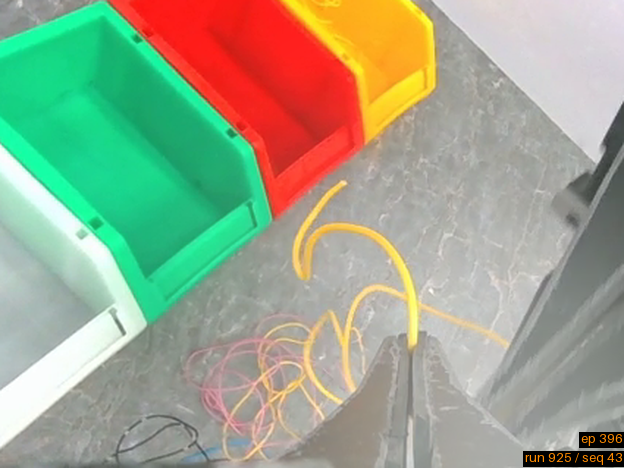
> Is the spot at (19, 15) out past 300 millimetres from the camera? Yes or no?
Yes
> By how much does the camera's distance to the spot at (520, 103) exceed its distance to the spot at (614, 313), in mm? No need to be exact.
571 millimetres
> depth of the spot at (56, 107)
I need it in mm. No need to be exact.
496 millimetres
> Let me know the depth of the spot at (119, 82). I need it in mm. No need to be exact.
492 millimetres
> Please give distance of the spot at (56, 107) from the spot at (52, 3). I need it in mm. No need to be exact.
103 millimetres
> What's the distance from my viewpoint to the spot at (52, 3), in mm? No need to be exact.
544 millimetres
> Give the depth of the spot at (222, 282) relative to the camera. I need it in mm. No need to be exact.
487 millimetres
